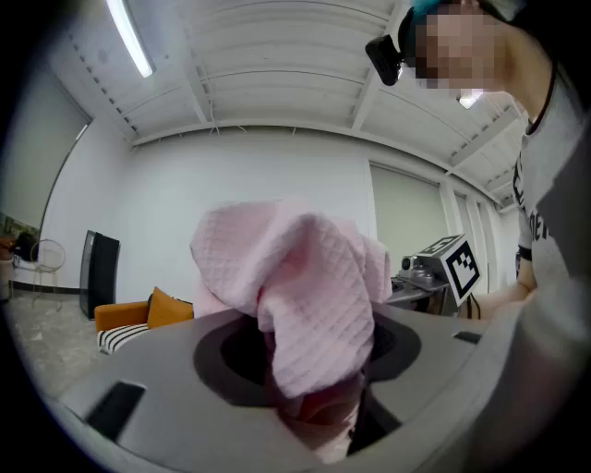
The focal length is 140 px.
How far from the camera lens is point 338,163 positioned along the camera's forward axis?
147.7 cm

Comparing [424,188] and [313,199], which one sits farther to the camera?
[424,188]

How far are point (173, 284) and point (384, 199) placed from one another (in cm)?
249.6

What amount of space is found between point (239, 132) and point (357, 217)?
1904mm

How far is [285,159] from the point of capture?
1.466m

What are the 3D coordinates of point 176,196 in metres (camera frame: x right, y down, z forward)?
(-1.464, -0.470, 1.333)

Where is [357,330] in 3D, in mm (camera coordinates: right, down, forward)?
(34, 55, 68)

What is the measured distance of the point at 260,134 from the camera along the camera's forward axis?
1579 mm

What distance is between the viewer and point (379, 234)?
4.552ft

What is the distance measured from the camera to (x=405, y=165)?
1.575 m

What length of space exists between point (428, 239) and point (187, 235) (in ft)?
9.186

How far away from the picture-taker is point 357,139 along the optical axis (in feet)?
5.287

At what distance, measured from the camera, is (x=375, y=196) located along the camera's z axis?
1.514 meters

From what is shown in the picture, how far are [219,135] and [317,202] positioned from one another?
1761mm

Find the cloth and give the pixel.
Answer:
(305, 296)

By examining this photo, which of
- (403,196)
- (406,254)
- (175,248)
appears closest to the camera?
(175,248)

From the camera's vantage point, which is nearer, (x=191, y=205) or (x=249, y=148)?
(x=191, y=205)

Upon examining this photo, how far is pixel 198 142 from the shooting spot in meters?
1.584
